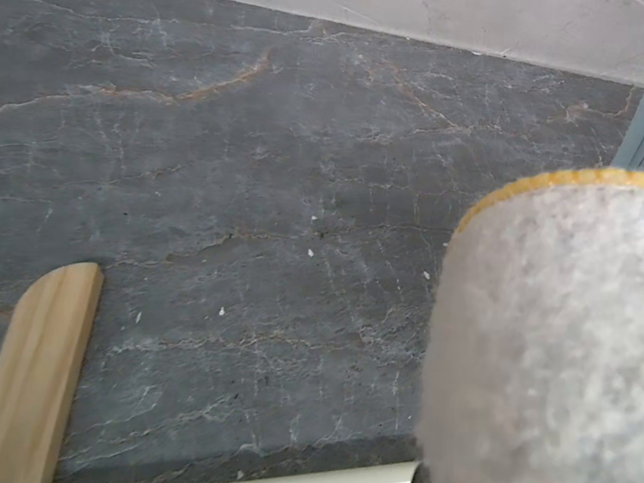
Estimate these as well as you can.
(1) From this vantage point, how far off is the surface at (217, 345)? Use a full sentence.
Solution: The surface at (217, 345) sits 293 mm from the camera.
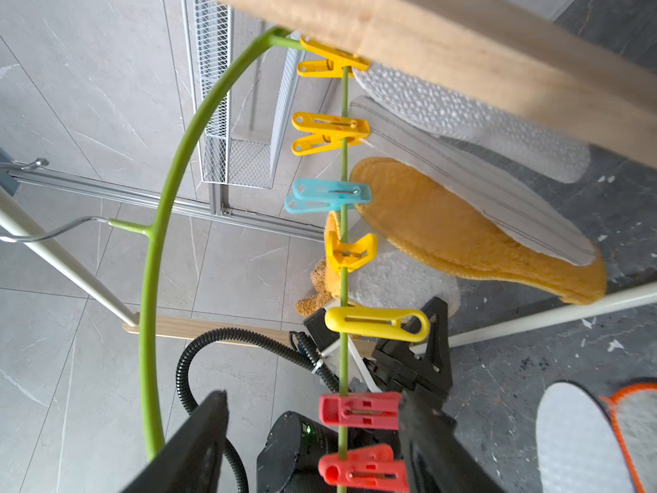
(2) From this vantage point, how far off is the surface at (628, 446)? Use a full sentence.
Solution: The surface at (628, 446) sits 230 mm from the camera.
